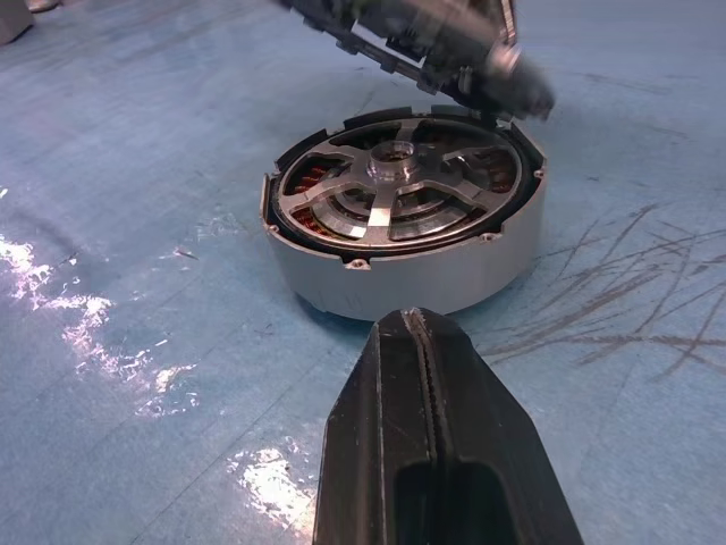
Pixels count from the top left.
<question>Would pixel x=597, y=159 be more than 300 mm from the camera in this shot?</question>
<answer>nope</answer>
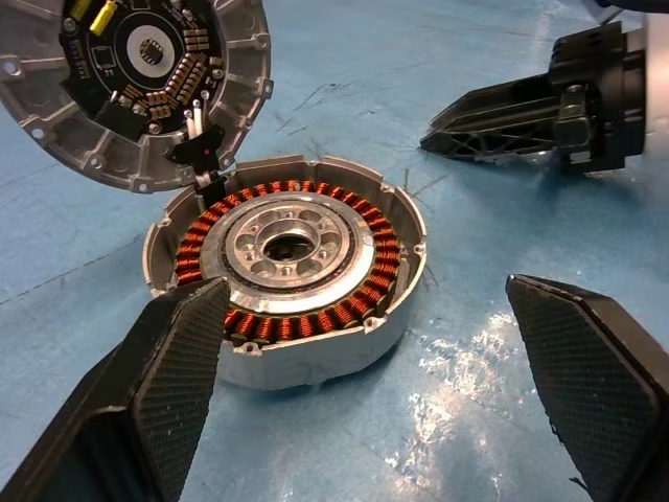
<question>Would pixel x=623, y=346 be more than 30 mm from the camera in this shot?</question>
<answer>yep</answer>
